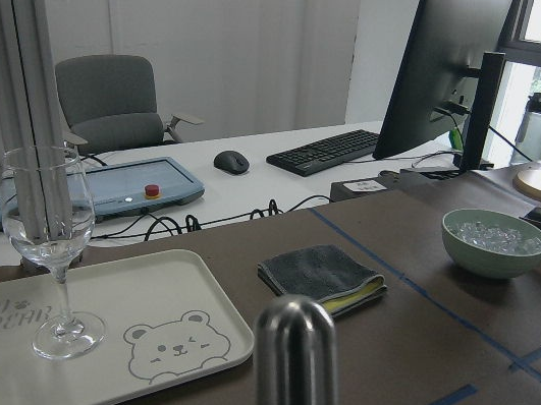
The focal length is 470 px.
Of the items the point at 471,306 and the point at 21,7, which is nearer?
the point at 21,7

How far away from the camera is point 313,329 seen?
106 millimetres

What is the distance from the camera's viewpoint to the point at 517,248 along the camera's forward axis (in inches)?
24.62

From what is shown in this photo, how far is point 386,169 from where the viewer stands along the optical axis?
120.3 centimetres

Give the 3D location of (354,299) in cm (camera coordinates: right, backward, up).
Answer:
(9.8, -55.2, -11.4)

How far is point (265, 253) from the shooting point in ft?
2.160

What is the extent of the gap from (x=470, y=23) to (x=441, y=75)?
0.126 meters

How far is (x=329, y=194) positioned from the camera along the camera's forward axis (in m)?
1.055

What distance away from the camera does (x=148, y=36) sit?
225.6 centimetres

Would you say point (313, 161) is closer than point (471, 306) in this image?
No

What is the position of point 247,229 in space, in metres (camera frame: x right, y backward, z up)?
(-0.036, -0.720, -0.041)

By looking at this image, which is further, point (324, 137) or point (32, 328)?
point (324, 137)

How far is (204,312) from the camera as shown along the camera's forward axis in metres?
0.526

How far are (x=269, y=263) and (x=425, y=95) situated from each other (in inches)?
21.10

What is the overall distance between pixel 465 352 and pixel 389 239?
242 millimetres

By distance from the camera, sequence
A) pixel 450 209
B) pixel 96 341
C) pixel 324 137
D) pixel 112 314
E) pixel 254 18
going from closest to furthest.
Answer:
pixel 96 341
pixel 112 314
pixel 450 209
pixel 324 137
pixel 254 18

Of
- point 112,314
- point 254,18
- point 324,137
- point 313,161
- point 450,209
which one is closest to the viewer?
point 112,314

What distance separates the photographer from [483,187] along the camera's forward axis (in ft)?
3.085

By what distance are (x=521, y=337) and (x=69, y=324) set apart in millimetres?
493

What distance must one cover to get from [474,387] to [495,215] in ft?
1.015

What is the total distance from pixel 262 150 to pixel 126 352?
0.902m

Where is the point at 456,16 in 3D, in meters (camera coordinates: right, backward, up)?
(0.356, -0.919, 0.355)

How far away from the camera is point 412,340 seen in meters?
0.516
